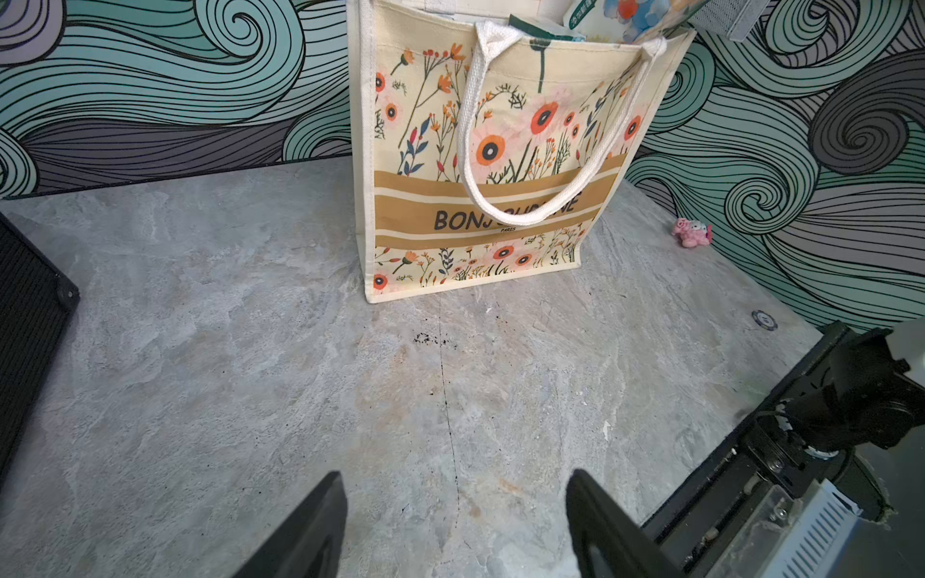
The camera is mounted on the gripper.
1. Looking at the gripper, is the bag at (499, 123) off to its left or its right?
right
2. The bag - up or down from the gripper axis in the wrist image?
up
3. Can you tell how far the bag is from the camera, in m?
roughly 0.291 m
